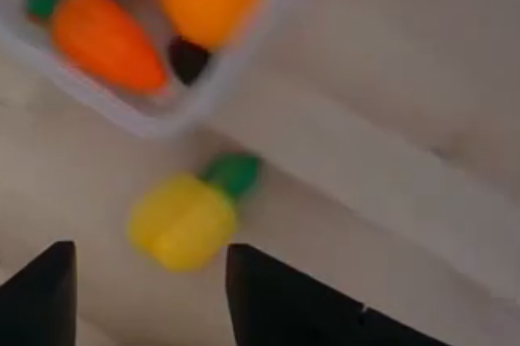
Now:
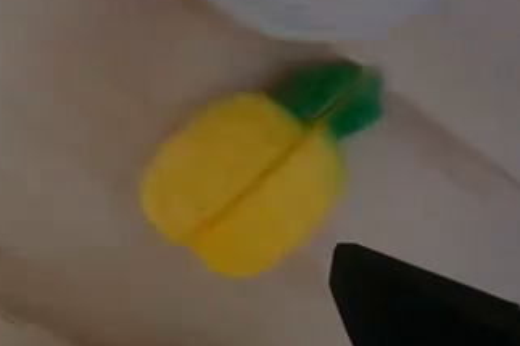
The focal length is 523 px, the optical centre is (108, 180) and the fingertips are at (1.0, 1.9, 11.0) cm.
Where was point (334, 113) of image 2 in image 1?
[222, 178]
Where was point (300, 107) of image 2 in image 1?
[206, 177]
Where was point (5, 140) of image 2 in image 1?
[61, 202]
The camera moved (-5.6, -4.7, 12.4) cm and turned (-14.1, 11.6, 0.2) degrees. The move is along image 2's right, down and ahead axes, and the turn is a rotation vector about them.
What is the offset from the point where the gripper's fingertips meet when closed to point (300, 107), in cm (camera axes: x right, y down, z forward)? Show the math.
Same point in image 1: (206, 177)
Lens distortion: small
Corrected for the turn = (206, 177) rotated by (14.1, -11.6, -0.2) degrees = (100, 46)
Parallax in x = 100 - 300 = -200 px
Pixels from centre = 100 - 108 = -8 px
Depth = (focal length × move right - pixels from centre × move ahead) / parallax = (523 × (-5.6) - (-8) × 12.4) / (-200) = (-2928.8 - (-99.2)) / (-200) = -2829.6 / (-200) = 14.1 cm
Right of the camera = (x - centre x) × depth / focal length = (300 - 108) × 14.1 / 523 = 5.2 cm
Down from the camera = (y - centre y) × depth / focal length = (107 - 180) × 14.1 / 523 = -2.0 cm
Offset = (right, down, depth) - fingertips = (5.2, -2.0, 14.1) - (1.0, 1.9, 11.0) = (4.2, -3.9, 3.1) cm
Between the fingers? no
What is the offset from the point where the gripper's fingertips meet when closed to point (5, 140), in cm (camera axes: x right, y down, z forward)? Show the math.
Same point in image 1: (61, 202)
Lens distortion: small
Corrected for the turn = (61, 202) rotated by (14.1, -11.6, -0.2) degrees = (-52, 70)
Parallax in y = 70 - 140 = -70 px
Pixels from centre = 70 - 180 = -110 px
Depth = (focal length × move down - pixels from centre × move ahead) / parallax = (523 × (-4.7) - (-110) × 12.4) / (-70) = (-2458.1 - (-1364)) / (-70) = -1094.1 / (-70) = 15.6 cm
Right of the camera = (x - centre x) × depth / focal length = (5 - 108) × 15.6 / 523 = -3.1 cm
Down from the camera = (y - centre y) × depth / focal length = (140 - 180) × 15.6 / 523 = -1.2 cm
Offset = (right, down, depth) - fingertips = (-3.1, -1.2, 15.6) - (1.0, 1.9, 11.0) = (-4.1, -3.1, 4.6) cm
Between the fingers? no
